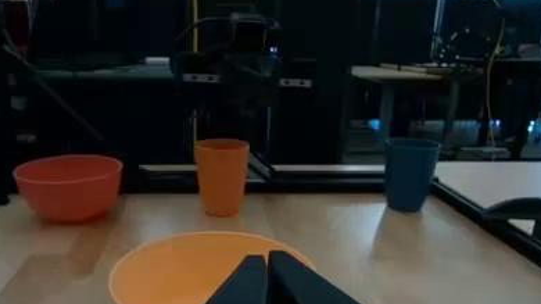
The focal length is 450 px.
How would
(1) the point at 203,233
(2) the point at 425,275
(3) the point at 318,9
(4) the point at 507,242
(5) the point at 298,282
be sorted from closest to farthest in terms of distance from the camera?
(5) the point at 298,282, (1) the point at 203,233, (2) the point at 425,275, (4) the point at 507,242, (3) the point at 318,9

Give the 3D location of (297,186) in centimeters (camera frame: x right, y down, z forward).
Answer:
(4.4, 6.2, 79.0)

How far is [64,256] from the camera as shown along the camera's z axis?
50.3 cm

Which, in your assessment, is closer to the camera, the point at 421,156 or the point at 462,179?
the point at 421,156

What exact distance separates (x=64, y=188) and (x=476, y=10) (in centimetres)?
383.8

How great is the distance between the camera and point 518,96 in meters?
3.968

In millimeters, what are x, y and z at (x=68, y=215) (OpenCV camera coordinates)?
(-277, 87, 585)

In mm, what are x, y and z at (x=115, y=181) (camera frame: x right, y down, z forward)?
(-225, 42, 630)

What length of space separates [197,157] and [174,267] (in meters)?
0.252

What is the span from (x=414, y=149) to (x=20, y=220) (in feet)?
1.919

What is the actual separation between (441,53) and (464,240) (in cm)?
350.6

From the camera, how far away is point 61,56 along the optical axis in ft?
4.025

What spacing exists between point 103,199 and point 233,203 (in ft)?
0.616

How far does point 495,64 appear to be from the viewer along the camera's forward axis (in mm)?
3683

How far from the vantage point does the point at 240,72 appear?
54.6 centimetres

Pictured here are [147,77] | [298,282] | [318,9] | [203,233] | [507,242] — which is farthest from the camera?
[318,9]

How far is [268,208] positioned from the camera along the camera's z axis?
700 mm

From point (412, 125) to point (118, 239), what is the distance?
13.561 feet

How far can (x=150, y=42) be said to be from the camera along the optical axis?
1.444m

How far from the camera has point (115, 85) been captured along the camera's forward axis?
106.3 centimetres

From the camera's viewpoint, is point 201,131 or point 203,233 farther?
point 201,131

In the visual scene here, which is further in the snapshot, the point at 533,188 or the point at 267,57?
the point at 533,188

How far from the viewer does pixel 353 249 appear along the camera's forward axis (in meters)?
0.576
